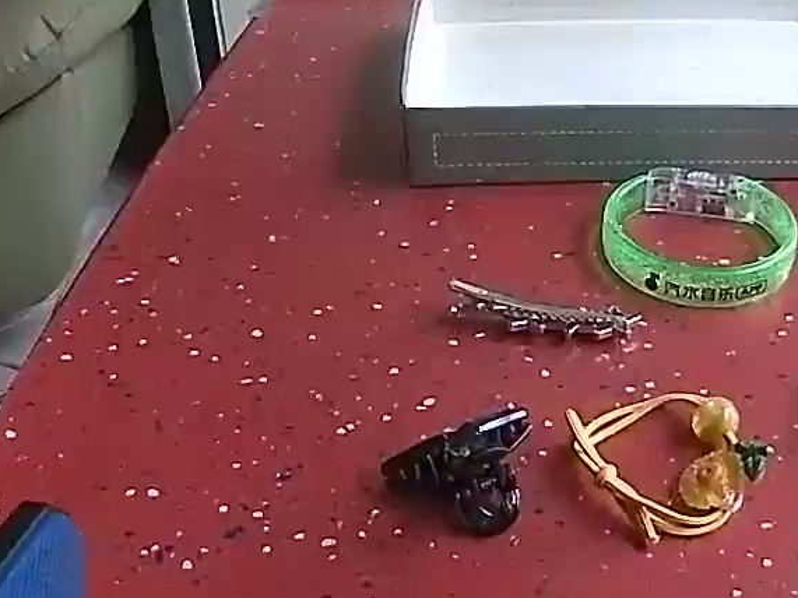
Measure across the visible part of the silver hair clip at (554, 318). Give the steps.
Real size ≈ 6.1 cm
Opposite edges: (452, 301), (631, 332)
Size in the image = √((631 - 452)² + (332 - 301)²) = 182 px
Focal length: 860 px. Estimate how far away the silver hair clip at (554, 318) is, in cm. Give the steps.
Distance from the camera = focal length × real size / size in the image = 860 × 6.1 / 182 = 28.8 cm
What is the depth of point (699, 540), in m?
0.21
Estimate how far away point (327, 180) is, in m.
0.38
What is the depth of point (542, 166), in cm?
35.6
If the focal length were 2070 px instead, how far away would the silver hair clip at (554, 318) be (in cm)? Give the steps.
Distance from the camera = focal length × real size / size in the image = 2070 × 6.1 / 182 = 69.4 cm
